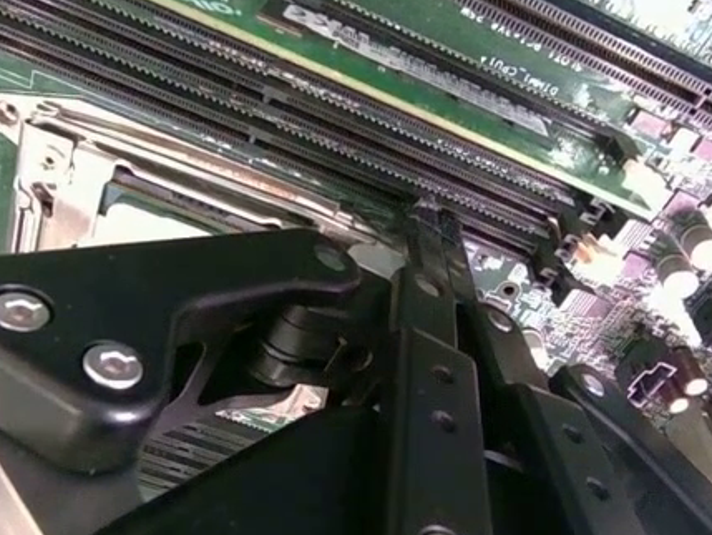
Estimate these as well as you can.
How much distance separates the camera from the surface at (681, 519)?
9.5 cm.
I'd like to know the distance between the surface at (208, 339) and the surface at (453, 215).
7.5 cm.
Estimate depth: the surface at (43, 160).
15.1 cm.
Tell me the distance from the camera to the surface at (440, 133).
14.1 cm.
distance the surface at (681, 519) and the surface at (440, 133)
8.5 cm.
